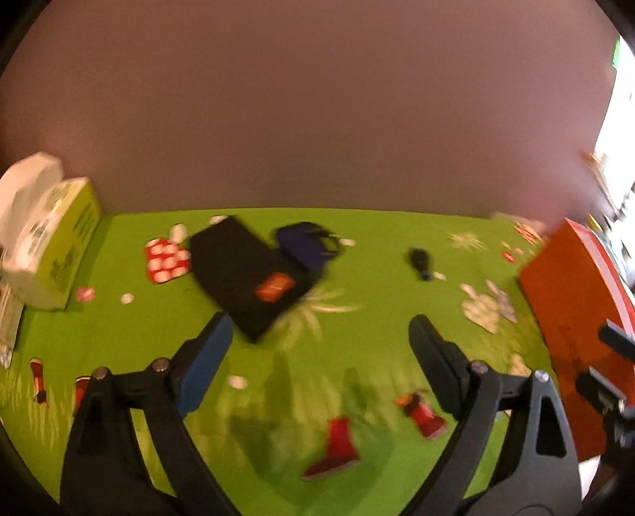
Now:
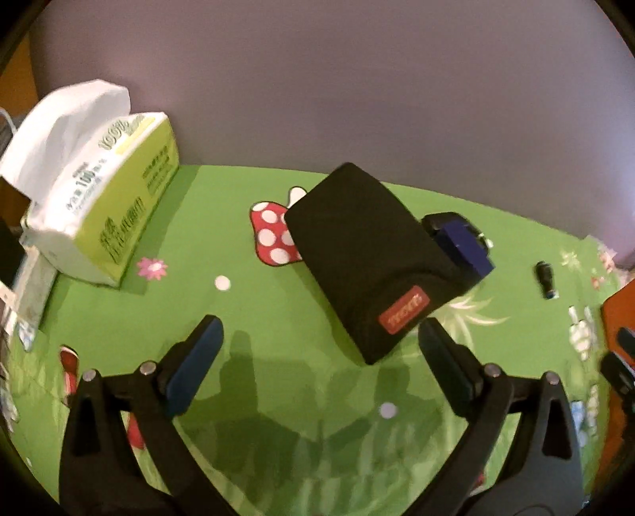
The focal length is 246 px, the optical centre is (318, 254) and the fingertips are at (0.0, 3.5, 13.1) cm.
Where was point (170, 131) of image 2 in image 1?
[91, 191]
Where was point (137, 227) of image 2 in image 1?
[74, 265]
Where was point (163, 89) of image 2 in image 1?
[84, 158]
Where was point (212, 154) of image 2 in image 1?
[123, 205]
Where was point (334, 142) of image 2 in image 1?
[206, 183]
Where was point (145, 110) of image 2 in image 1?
[73, 175]
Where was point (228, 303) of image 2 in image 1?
[137, 312]
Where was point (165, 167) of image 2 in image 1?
[90, 219]
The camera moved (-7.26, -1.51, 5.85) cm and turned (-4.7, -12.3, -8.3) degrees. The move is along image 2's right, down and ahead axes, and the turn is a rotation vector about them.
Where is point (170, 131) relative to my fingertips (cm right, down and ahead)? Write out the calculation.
Same point in image 1: (91, 191)
Lens distortion: too large to triangulate
Depth by eye: about 17.3 cm
Right of the camera: about -13.4 cm
Down from the camera: about -11.2 cm
From the fingertips = (right, down, depth) - fingertips = (-13.4, -11.2, 17.3) - (0.0, 3.5, 13.1) = (-13.4, -14.7, 4.2) cm
Would closing now pinch that exact spot? no
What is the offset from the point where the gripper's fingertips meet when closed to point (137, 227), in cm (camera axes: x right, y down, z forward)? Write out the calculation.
Same point in image 1: (74, 265)
Lens distortion: too large to triangulate
Depth by eye: about 15.0 cm
Right of the camera: about -13.8 cm
Down from the camera: about -2.1 cm
From the fingertips = (right, down, depth) - fingertips = (-13.8, -2.1, 15.0) - (0.0, 3.5, 13.1) = (-13.8, -5.6, 1.9) cm
Would closing now pinch that exact spot? no
